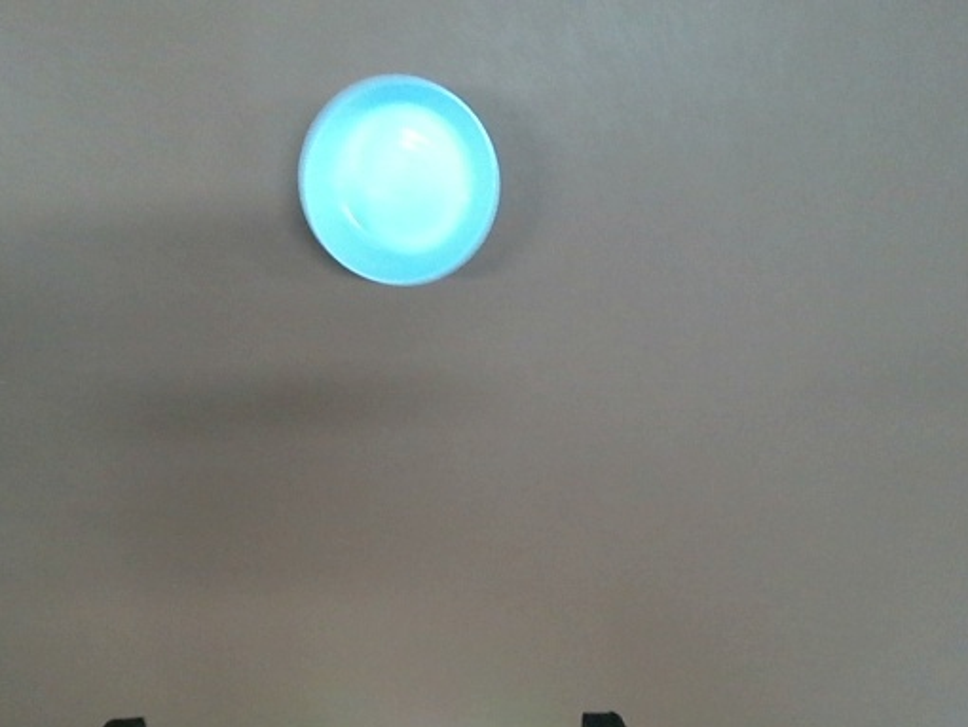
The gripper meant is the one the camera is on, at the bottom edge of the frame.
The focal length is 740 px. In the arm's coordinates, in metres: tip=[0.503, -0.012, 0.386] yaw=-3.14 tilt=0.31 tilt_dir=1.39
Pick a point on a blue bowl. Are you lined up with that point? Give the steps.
Blue bowl: at (399, 179)
Going straight down, the gripper lands at: (424, 316)
Error right in the picture: about -0.016 m
Error up in the picture: about 0.093 m
Picture right, in the arm's axes = (cos(yaw), sin(yaw)) = (cos(-3.14), sin(-3.14)) = (-1.000, -0.002)
Picture up, in the arm's axes = (-sin(yaw), cos(yaw)) = (0.002, -1.000)
Move = error right * picture right + error up * picture up = -0.016 * (-1.000, -0.002) + 0.093 * (0.002, -1.000) = (0.016, -0.093) m
New position = tip + move = (0.503, -0.012) + (0.016, -0.093) = (0.519, -0.105) m
Distance to move = sqrt(0.016^2 + (-0.093)^2) = 0.094 m
Lined up (within 0.02 m)? 0.094 >= 0.02, so no
